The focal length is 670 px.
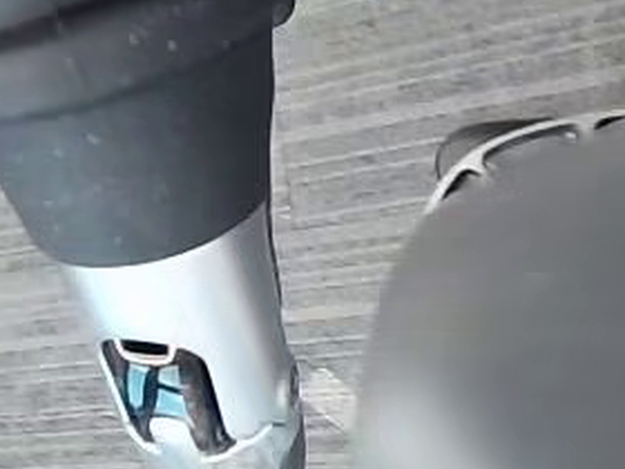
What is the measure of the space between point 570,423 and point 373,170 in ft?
1.445

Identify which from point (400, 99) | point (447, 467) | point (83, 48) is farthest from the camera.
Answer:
point (400, 99)

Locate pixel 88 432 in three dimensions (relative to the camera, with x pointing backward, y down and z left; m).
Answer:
(-0.616, 0.190, 0.214)

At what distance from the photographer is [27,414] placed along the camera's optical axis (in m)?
0.623

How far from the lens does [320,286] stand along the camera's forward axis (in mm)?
579

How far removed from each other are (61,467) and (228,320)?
64.4cm

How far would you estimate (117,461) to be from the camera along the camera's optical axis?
0.615 m

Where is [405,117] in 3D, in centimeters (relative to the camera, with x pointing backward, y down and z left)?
(-56.2, -9.3, -7.3)

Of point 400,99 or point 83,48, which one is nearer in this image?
point 83,48

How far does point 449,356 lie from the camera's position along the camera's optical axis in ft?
0.538

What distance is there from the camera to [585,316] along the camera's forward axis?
15.8 cm

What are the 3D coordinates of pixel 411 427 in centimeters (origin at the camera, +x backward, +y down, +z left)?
(-15.2, 4.3, -2.2)

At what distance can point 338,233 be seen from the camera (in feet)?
1.881

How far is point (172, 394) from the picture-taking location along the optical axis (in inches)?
2.68

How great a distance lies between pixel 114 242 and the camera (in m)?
0.059

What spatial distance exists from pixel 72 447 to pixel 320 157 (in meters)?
0.363

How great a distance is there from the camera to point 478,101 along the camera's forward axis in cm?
55.6

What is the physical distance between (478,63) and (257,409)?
52.1 centimetres

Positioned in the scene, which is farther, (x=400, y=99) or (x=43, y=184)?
(x=400, y=99)

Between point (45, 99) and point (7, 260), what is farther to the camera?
point (7, 260)

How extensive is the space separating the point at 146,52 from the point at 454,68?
1.746 ft

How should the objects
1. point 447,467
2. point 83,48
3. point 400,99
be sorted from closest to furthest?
point 83,48
point 447,467
point 400,99

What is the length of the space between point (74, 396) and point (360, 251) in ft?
0.994
